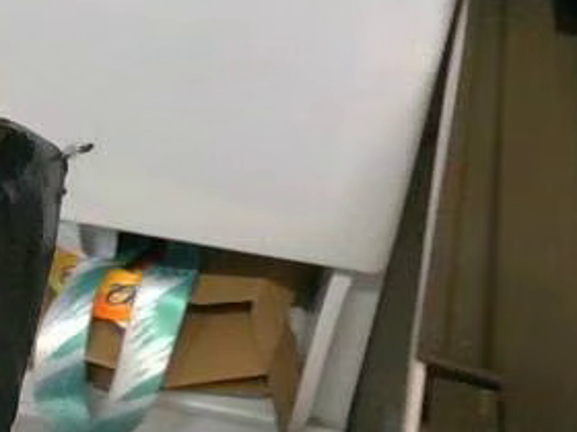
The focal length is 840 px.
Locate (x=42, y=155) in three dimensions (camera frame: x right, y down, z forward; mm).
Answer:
(-27, -7, 92)

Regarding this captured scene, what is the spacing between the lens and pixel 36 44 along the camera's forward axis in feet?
1.00

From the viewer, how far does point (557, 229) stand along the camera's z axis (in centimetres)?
19.9

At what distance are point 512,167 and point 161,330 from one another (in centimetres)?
23.8

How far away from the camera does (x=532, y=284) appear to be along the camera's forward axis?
0.589 feet

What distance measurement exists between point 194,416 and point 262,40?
237 mm

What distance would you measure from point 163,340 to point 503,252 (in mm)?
253

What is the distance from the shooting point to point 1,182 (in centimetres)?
7.9

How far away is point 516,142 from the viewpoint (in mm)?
226

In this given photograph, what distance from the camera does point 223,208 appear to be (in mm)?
347

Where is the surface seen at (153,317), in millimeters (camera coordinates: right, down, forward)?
(-66, 49, 411)

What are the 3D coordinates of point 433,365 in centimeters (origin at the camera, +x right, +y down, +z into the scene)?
(2.5, 2.6, 15.1)

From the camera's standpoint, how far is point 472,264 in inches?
7.04

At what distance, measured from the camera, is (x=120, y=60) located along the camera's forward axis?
0.30 metres

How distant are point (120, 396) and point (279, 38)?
0.20 metres

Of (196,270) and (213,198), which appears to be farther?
(196,270)

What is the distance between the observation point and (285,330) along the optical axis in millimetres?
417

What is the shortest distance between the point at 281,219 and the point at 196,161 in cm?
4.3

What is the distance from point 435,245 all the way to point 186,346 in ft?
0.84

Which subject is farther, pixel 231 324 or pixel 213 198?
pixel 231 324
